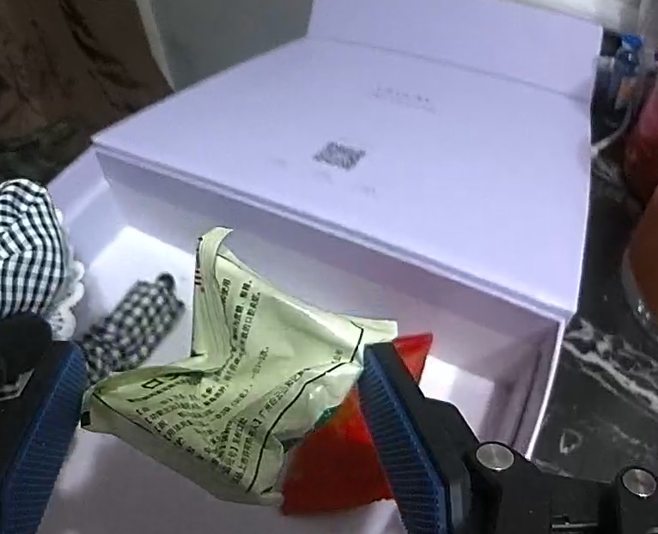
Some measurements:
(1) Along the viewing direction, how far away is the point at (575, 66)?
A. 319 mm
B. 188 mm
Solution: A
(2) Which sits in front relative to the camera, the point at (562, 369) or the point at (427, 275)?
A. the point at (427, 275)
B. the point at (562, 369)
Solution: A
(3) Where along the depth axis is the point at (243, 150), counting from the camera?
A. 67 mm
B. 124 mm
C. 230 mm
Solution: C
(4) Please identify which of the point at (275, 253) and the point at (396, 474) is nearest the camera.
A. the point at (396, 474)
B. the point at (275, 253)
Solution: A
